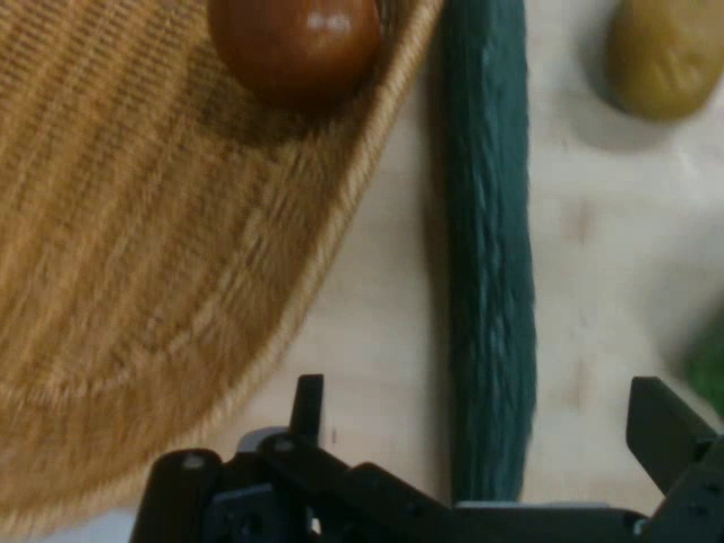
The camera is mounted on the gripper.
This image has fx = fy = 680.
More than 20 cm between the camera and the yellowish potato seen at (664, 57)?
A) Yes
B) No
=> A
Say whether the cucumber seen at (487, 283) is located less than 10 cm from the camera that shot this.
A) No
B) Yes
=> A
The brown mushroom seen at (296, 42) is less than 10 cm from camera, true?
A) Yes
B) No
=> B
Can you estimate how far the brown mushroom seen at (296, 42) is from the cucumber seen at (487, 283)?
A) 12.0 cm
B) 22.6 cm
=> A
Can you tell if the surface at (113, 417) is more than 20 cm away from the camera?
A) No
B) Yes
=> B
